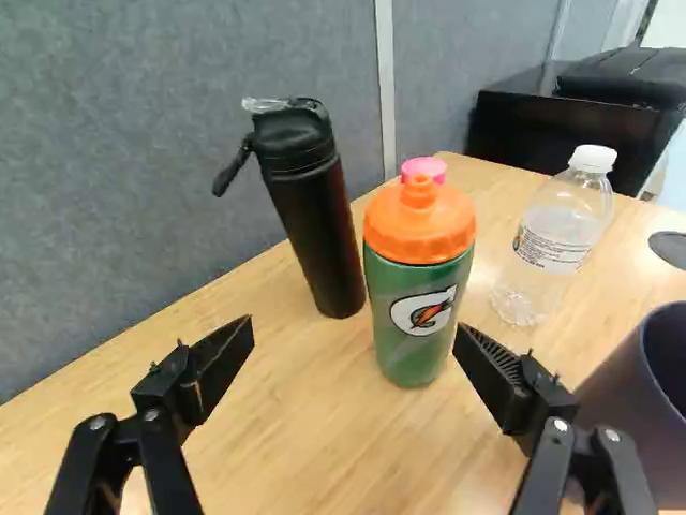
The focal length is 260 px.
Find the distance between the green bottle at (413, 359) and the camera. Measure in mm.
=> 229 mm, roughly.
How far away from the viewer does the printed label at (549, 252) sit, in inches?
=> The printed label at (549, 252) sits about 9.2 in away.
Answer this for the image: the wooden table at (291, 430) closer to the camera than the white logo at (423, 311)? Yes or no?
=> no
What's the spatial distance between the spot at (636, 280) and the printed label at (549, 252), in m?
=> 0.226 m
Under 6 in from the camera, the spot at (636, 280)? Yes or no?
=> no
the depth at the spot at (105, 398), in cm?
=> 31.2 cm or so.
